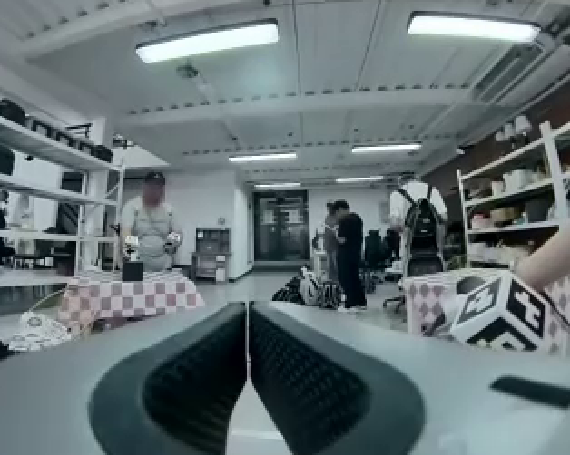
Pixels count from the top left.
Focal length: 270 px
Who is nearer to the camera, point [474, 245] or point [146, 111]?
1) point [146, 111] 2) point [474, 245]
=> 1)
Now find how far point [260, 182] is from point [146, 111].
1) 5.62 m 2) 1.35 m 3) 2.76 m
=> 3)
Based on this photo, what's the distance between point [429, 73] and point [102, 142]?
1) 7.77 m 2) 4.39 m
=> 2)
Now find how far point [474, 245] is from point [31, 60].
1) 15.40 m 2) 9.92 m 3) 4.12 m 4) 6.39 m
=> 4)
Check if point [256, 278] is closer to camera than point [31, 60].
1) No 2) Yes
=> 1)
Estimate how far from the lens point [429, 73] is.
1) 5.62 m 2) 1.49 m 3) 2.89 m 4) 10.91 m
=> 3)
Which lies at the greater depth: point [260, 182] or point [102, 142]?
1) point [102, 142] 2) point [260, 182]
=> 2)
